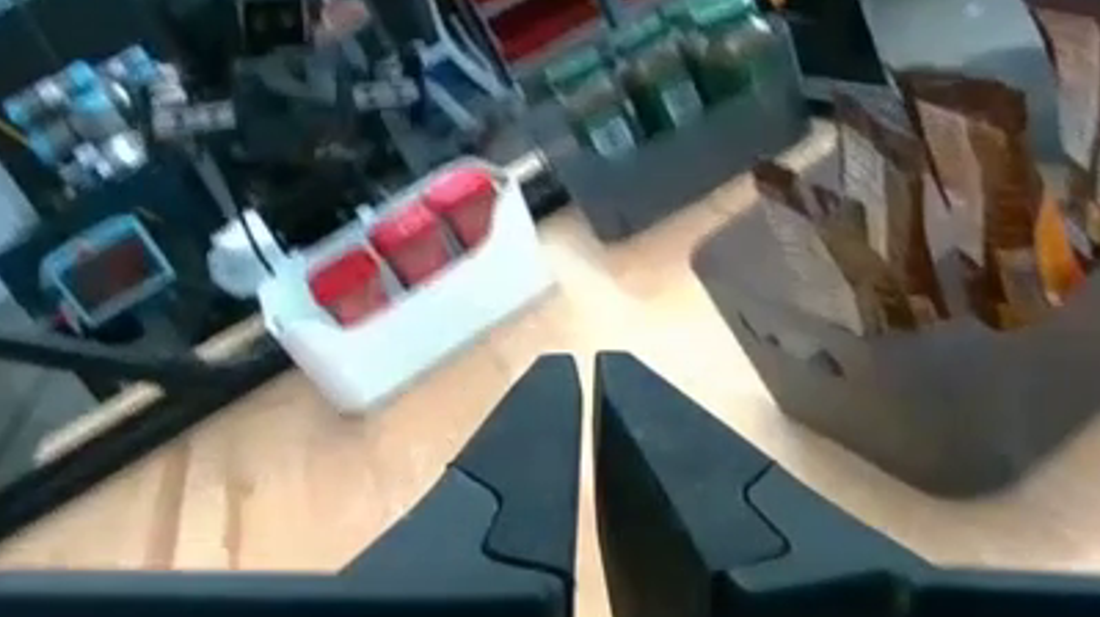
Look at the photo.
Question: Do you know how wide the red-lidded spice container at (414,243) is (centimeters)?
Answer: 5 cm wide.

